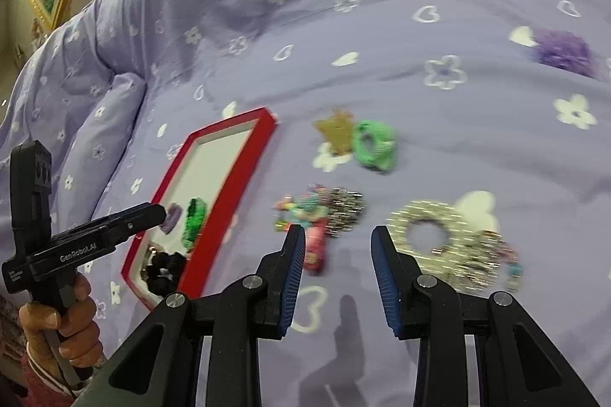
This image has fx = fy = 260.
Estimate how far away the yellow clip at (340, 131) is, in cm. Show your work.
True size ≈ 3.4 cm
Edges: (325, 142), (355, 122)
Size in the image = sqrt((355 - 325)^2 + (142 - 122)^2) = 36 px
Distance = focal length * true size / size in the image = 260 * 3.4 / 36 = 24.6 cm
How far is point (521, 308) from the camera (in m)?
0.057
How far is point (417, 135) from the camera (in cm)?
22.6
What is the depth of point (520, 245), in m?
0.136
